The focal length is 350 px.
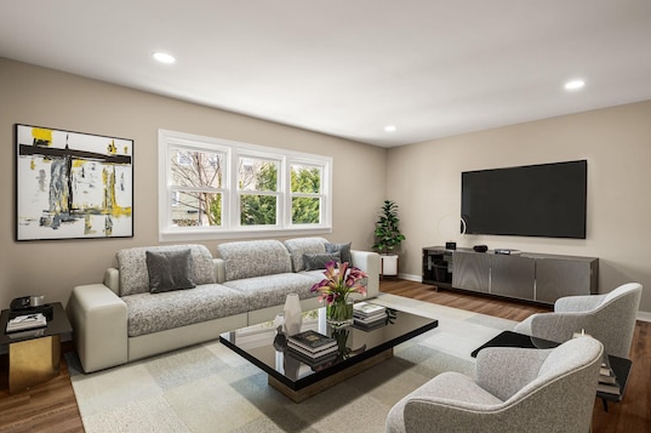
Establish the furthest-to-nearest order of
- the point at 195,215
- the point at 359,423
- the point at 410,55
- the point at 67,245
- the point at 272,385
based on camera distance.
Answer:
the point at 195,215, the point at 67,245, the point at 410,55, the point at 272,385, the point at 359,423

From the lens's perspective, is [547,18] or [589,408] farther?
[547,18]

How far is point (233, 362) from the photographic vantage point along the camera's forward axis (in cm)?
295

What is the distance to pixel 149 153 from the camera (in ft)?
13.4

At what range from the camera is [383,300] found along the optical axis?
500 centimetres

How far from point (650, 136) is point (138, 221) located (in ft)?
19.8

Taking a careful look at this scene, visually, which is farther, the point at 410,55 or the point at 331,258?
the point at 331,258

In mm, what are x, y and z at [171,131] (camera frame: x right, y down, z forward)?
(-1808, -1003, 4232)

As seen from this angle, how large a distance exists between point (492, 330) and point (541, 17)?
295 cm

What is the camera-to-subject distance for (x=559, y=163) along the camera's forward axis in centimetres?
467

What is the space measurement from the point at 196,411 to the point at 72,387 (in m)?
1.05

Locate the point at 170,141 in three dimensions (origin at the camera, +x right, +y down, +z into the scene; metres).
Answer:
(-1.83, -0.89, 4.26)

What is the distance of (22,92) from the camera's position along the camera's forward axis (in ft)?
10.9

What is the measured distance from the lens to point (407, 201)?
6.63 m

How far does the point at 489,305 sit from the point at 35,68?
5.75m

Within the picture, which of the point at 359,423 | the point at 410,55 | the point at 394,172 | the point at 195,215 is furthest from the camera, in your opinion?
the point at 394,172

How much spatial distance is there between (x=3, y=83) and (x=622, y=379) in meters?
5.04

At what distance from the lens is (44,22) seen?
264cm

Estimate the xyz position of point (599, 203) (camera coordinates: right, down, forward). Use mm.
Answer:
(3581, -173, 4348)

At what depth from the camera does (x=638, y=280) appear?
4.05 m

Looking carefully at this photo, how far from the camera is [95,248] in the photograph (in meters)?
3.71

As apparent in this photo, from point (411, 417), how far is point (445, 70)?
3058 mm

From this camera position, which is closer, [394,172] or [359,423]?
[359,423]
